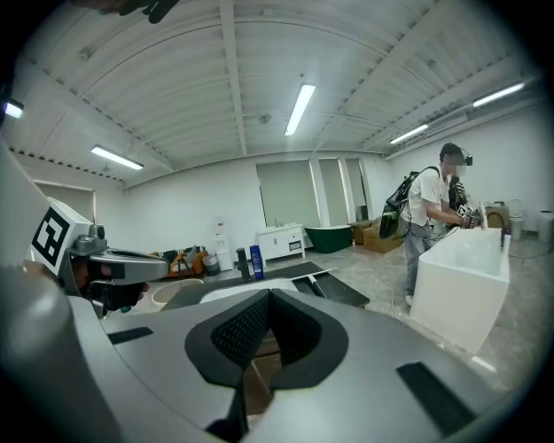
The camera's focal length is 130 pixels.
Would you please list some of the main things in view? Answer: Gripper, person, backpack, bathtubs, white cabinet, windows, ceiling lights
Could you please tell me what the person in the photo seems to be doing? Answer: The person seems to be working at a white bathtub with hand-held gripper equipment.
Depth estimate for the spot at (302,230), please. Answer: 3.44 m from the camera.
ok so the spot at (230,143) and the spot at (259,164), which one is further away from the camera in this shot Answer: Looks like the spot at (259,164).
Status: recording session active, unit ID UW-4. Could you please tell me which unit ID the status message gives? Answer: The status message gives the unit ID as UW-4.
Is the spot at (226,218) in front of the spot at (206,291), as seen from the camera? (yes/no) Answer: No
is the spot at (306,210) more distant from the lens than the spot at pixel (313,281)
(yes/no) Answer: Yes
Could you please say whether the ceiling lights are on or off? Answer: The ceiling lights are on.
